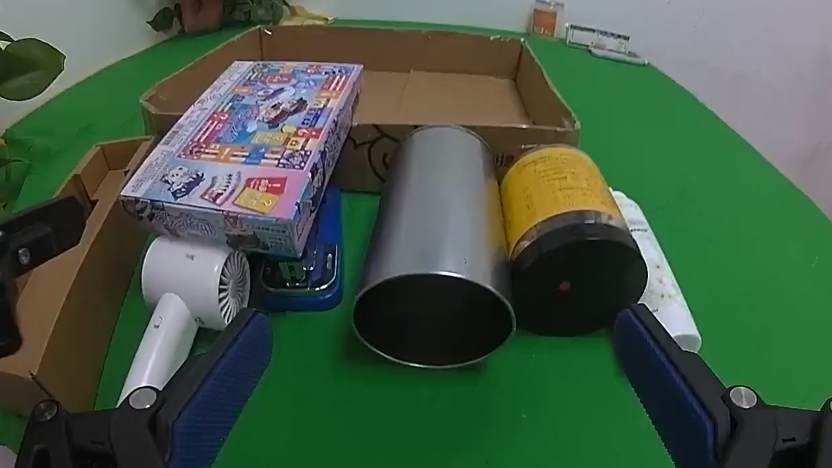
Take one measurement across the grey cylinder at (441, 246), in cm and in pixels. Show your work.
Real size ~ 8.5 cm
Endpoints: (367, 255), (505, 239)
Apparent size = sqrt((505 - 367)**2 + (255 - 239)**2) = 139 px
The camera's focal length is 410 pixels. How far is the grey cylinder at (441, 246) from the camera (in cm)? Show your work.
Distance from the camera = focal length * real size / apparent size = 410 * 8.5 / 139 = 25.1 cm
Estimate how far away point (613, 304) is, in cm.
25.5
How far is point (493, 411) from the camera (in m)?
0.22
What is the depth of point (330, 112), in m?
0.32
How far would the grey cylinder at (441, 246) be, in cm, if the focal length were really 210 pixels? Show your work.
Distance from the camera = focal length * real size / apparent size = 210 * 8.5 / 139 = 12.8 cm
